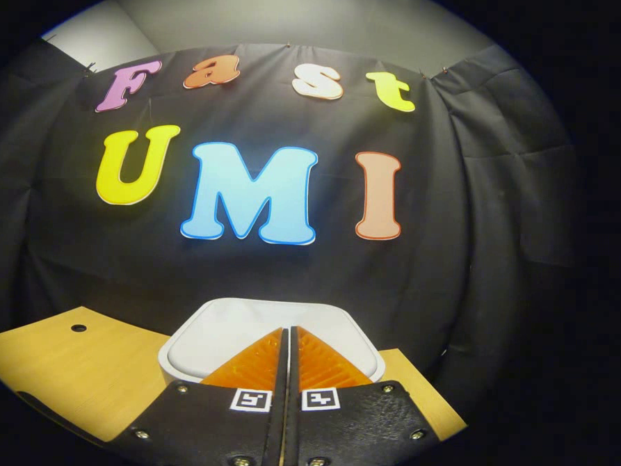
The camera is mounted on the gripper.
Input: Depth of the spot at (185, 209) from the viewer? Don't use digits.
Output: five hundred twelve millimetres
Input: Depth of the spot at (220, 116) from the viewer? Don't use digits.
Output: five hundred thirty-six millimetres
Input: Depth of the spot at (249, 133) from the viewer? Don't use digits.
Output: five hundred fifty-one millimetres
Input: Depth of the spot at (281, 368) from the viewer? Don't use digits.
Output: ninety-three millimetres
Input: Depth of the spot at (224, 78) from the viewer? Don't use digits.
Output: five hundred forty-one millimetres
Input: Depth of the spot at (202, 87) from the viewer? Don't use digits.
Output: five hundred twenty-three millimetres
Input: If I'm looking through this camera, how far away is the spot at (254, 294)? Don't use digits.
Output: five hundred forty-four millimetres
Input: dist the spot at (249, 133) to the spot at (281, 368)? Don't use digits.
Output: six hundred twenty-eight millimetres
